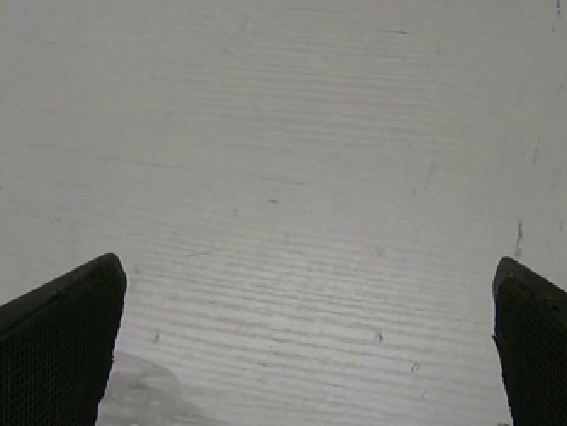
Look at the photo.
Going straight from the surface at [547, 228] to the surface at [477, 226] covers 27 mm.
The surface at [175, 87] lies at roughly 295 mm from the camera.
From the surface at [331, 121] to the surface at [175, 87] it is 71 mm.
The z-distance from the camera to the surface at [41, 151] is 288 mm.
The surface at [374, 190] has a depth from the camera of 263 mm.
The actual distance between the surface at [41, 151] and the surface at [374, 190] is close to 141 mm.
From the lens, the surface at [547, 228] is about 248 mm away.
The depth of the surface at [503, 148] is 265 mm.
